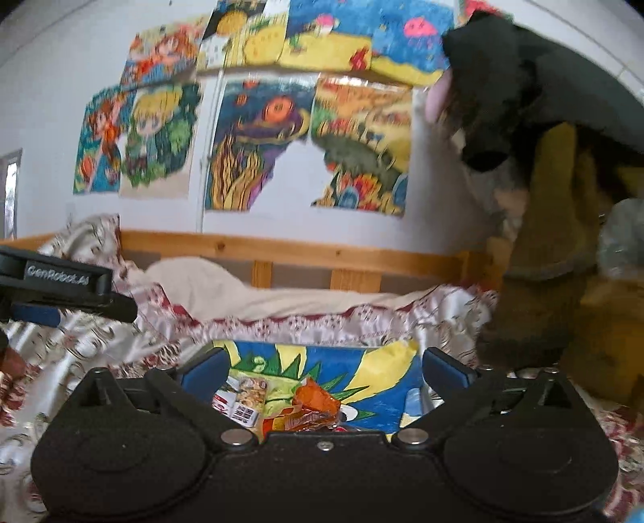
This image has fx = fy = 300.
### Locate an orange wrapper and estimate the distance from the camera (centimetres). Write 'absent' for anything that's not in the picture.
column 314, row 406, 31.9 cm

